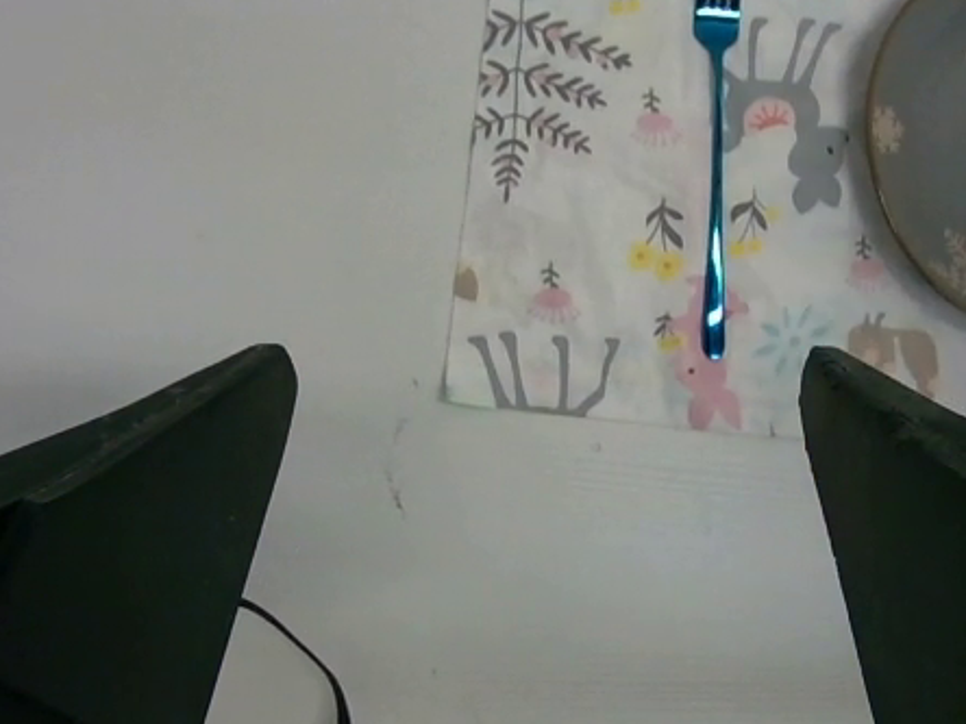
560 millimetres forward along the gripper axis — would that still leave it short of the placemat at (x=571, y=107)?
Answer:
nope
